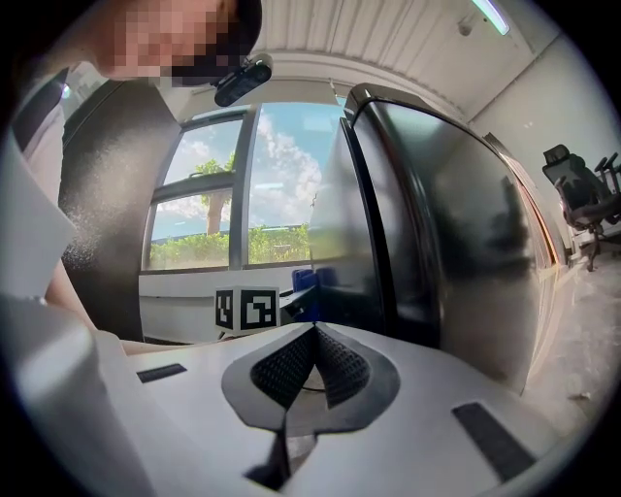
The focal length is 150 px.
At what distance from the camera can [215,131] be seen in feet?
3.129

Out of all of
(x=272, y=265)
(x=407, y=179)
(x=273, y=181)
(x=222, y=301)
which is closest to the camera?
(x=407, y=179)

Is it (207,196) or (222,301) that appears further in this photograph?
(207,196)

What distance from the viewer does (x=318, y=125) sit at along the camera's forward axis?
117.9 centimetres

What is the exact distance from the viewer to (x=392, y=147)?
0.067m

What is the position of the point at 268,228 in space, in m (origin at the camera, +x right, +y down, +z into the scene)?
(-0.308, -0.143, 0.909)

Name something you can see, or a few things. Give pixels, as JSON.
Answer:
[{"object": "fridge", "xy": [456, 224]}]

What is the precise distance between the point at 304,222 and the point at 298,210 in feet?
0.327

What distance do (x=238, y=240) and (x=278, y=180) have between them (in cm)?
53.1

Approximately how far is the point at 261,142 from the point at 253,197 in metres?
0.556

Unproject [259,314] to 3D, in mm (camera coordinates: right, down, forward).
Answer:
(-77, 87, 182)

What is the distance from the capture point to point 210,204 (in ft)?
2.836

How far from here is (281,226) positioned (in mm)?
929

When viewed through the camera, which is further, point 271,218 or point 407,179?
point 271,218

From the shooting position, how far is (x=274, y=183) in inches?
38.36

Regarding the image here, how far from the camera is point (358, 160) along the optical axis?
3.97 inches

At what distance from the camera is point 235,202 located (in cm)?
81.7

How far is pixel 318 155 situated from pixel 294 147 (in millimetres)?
220
